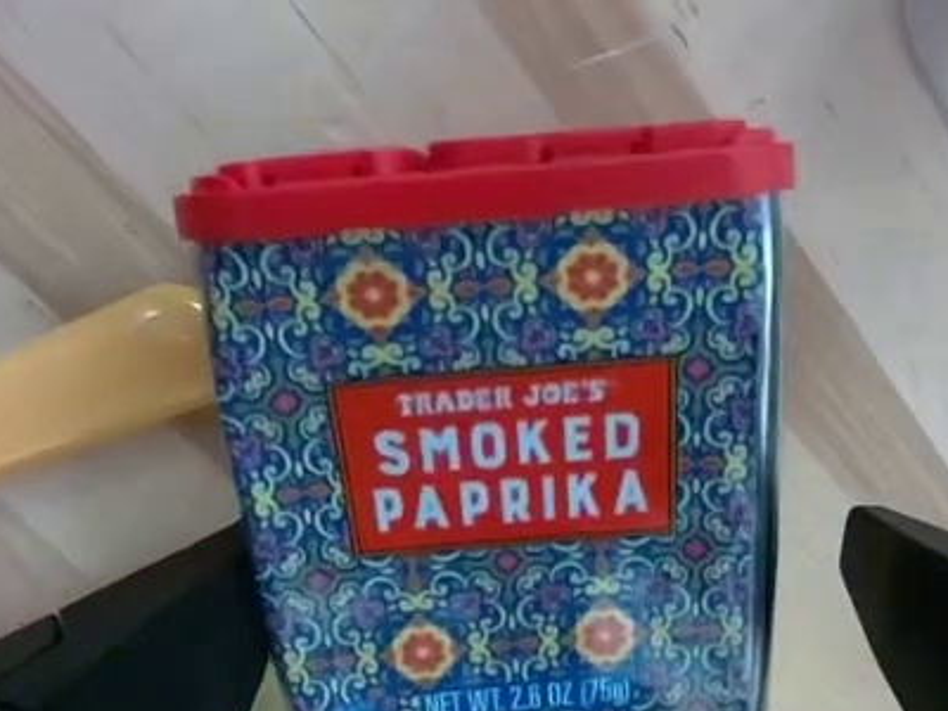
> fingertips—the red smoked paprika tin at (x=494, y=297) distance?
From the end effector fingertips to the red smoked paprika tin at (x=494, y=297) it is 4.7cm.
